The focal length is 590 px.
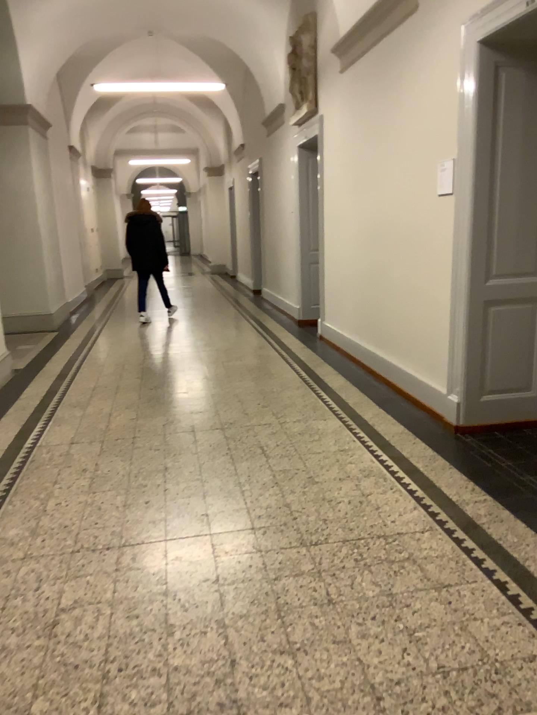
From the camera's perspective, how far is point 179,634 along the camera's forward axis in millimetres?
2031

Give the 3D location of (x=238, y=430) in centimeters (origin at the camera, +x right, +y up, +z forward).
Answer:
(-20, -55, 402)

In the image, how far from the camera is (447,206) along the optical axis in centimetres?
366

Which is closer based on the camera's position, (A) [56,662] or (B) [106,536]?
(A) [56,662]

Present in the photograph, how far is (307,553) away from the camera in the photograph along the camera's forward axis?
251cm

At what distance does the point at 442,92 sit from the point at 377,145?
3.73 ft

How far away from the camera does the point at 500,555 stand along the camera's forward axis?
2.41 metres

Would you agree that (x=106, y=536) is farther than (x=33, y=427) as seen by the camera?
No

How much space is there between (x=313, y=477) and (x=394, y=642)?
133 cm

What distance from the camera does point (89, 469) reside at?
347cm

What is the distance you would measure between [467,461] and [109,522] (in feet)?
6.54

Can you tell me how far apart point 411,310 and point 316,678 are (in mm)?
3112

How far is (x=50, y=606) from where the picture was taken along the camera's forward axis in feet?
7.25

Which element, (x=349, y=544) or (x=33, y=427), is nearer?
(x=349, y=544)

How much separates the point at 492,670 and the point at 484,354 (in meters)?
2.27

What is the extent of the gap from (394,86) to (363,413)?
246 centimetres

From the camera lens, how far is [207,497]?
3057 millimetres

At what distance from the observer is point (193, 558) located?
2.50 meters

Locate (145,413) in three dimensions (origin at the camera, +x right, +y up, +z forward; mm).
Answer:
(-923, -483, 4477)

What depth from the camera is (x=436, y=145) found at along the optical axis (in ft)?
12.5

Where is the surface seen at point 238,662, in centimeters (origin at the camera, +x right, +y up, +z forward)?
(-9, -100, 189)

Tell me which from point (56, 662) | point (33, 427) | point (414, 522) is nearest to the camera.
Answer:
point (56, 662)

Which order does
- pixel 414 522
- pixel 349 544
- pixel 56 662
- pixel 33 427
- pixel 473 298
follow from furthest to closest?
pixel 33 427 > pixel 473 298 > pixel 414 522 > pixel 349 544 > pixel 56 662
